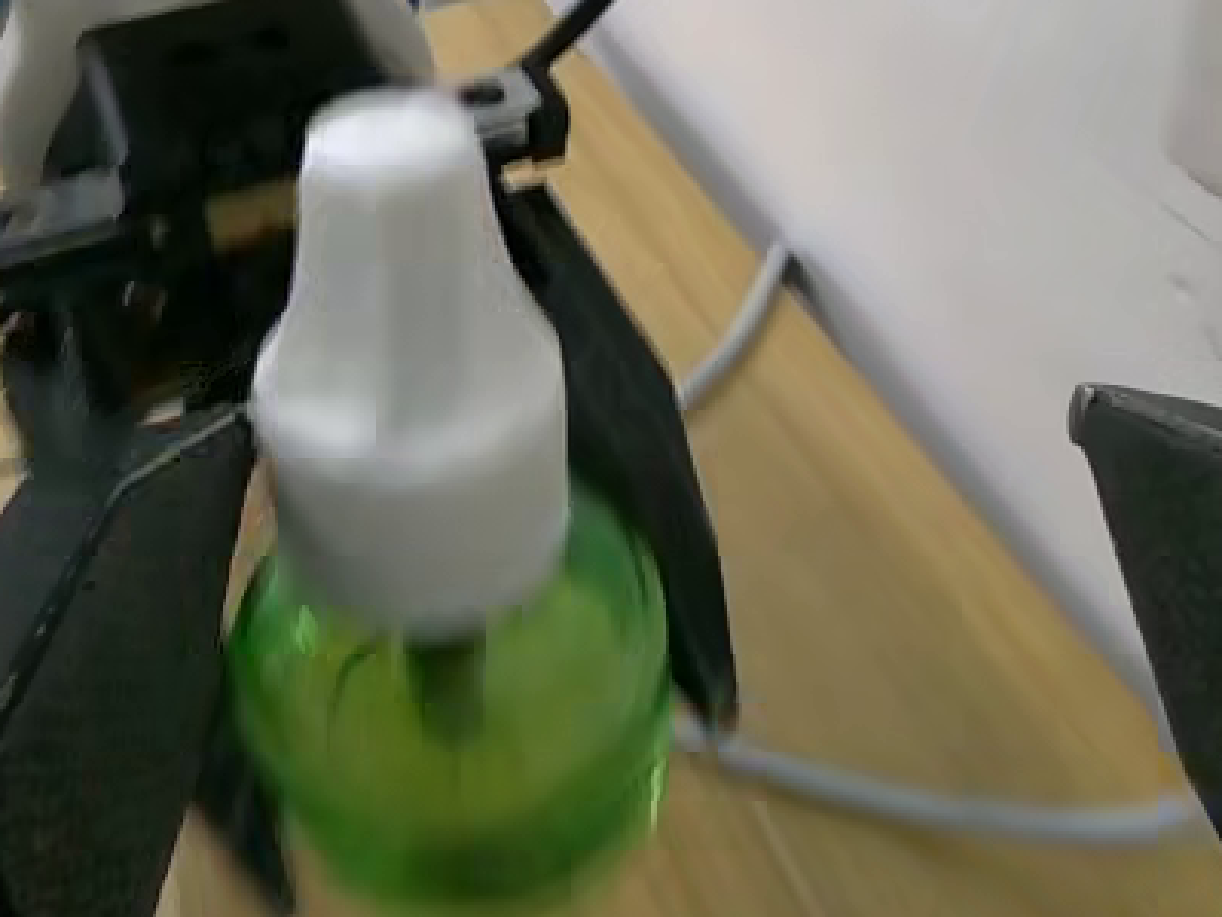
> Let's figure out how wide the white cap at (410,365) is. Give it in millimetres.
25 millimetres
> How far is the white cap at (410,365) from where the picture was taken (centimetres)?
9.1 centimetres
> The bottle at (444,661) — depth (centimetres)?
10.4 centimetres
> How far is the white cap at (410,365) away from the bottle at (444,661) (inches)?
1.2 inches
